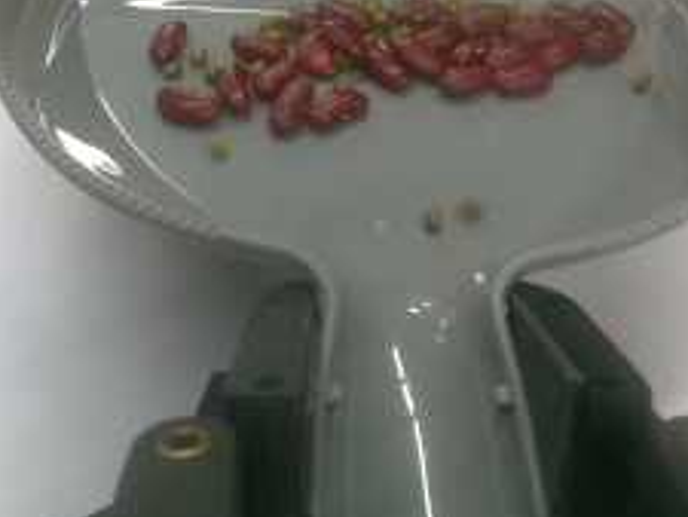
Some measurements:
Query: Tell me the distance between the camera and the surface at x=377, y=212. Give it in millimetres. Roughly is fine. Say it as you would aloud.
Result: One hundred fifty-two millimetres
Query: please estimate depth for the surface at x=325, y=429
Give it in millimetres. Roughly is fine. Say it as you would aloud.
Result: Ninety millimetres
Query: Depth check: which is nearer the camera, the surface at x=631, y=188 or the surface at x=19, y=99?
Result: The surface at x=19, y=99
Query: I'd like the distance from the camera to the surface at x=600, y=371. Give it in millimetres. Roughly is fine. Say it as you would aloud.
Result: Seventy-five millimetres
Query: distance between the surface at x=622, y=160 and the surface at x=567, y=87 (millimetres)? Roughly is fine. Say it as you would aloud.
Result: Twenty-seven millimetres
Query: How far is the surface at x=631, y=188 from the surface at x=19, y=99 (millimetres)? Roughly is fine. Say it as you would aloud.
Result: One hundred forty millimetres
